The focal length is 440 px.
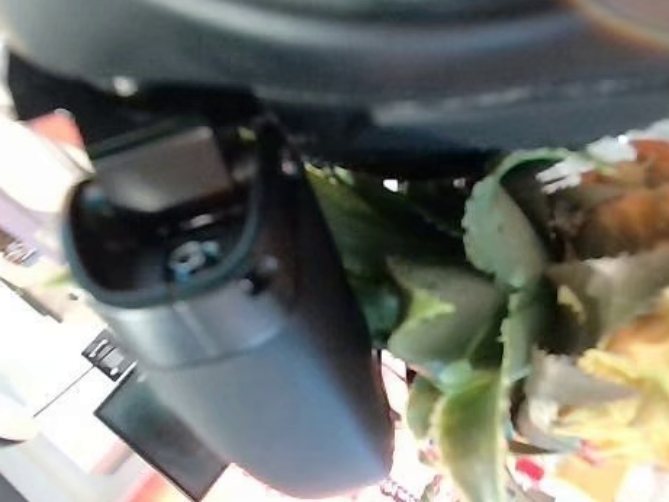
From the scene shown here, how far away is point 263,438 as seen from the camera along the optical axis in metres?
0.073

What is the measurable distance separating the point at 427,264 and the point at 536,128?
3.4cm

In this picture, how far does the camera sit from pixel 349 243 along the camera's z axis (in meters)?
0.092

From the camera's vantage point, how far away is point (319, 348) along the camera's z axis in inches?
2.60

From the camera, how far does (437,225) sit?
0.092 m

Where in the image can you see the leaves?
(476, 327)

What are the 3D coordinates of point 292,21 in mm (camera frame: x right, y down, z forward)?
(-4, -22, 45)

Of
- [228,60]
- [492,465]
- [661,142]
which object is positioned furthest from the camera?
[661,142]

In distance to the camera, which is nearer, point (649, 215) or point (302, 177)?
point (302, 177)

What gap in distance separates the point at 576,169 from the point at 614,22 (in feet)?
0.260

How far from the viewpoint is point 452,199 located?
93 mm

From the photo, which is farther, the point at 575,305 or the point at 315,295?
the point at 575,305

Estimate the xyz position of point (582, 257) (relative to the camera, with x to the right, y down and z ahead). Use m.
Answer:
(0.056, 0.001, 0.095)

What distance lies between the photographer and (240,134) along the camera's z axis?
2.23 inches

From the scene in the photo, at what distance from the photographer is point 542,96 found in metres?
0.052

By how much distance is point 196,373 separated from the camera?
0.061 metres

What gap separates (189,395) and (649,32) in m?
0.073

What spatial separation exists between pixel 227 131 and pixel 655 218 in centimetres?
8.3
